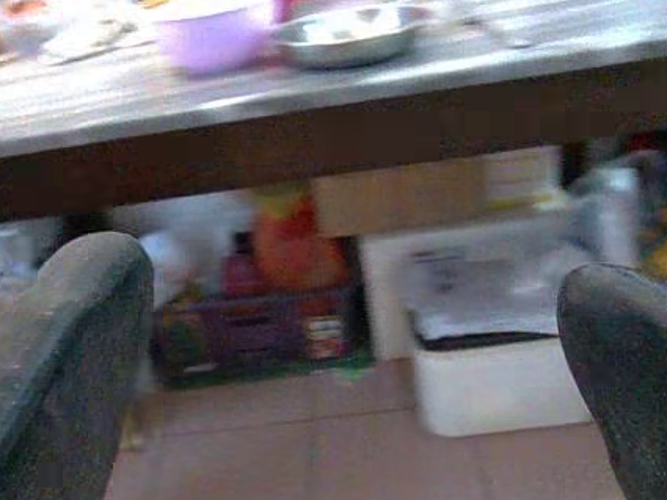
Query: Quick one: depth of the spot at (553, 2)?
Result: Around 27.6 inches
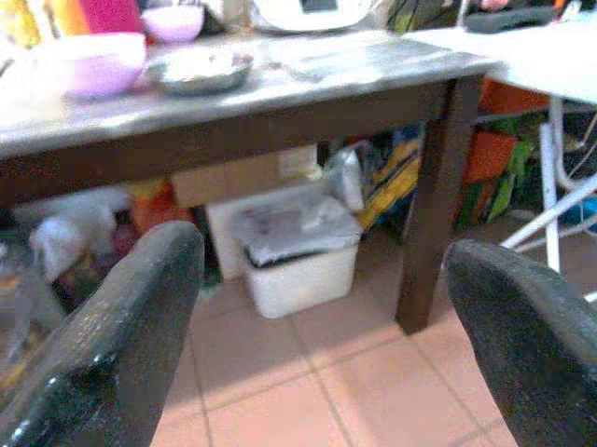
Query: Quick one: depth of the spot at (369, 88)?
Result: Around 21.5 inches
